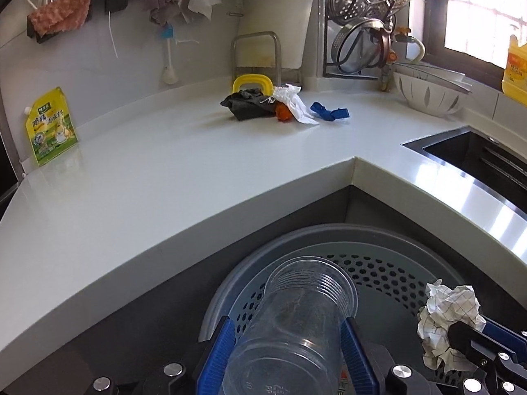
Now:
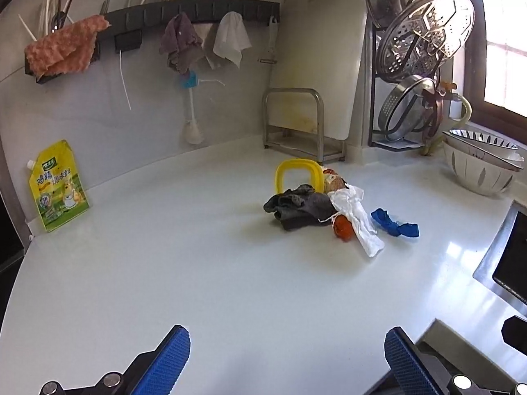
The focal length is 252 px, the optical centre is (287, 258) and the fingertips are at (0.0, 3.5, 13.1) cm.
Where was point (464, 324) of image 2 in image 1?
[386, 162]
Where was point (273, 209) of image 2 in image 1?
[226, 102]
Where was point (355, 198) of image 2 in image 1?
[293, 91]
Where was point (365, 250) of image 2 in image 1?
[299, 124]
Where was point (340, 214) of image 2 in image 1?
[280, 102]
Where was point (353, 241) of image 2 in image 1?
[291, 121]
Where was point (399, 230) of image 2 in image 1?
[333, 116]
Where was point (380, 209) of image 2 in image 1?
[316, 103]
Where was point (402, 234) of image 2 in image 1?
[336, 118]
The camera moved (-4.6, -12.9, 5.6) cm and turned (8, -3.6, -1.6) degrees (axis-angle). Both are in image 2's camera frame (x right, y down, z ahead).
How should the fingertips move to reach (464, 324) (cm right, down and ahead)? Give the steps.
In image 1: (386, 162)
Lens distortion: too large to triangulate
Estimated depth ≈ 19.1 cm
Right of the camera ≈ 16.8 cm
Down from the camera ≈ 6.3 cm
Offset = (right, down, depth) - fingertips = (16.8, 6.3, 19.1) - (0.0, 3.5, 13.1) = (16.8, 2.8, 6.0) cm
Would closing now pinch that exact spot? no
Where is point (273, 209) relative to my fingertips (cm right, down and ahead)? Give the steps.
In image 1: (226, 102)
Lens distortion: too large to triangulate
Estimated depth ≈ 29.0 cm
Right of the camera ≈ -1.7 cm
Down from the camera ≈ -5.8 cm
Offset = (right, down, depth) - fingertips = (-1.7, -5.8, 29.0) - (0.0, 3.5, 13.1) = (-1.7, -9.3, 15.9) cm
Would closing now pinch that exact spot? no
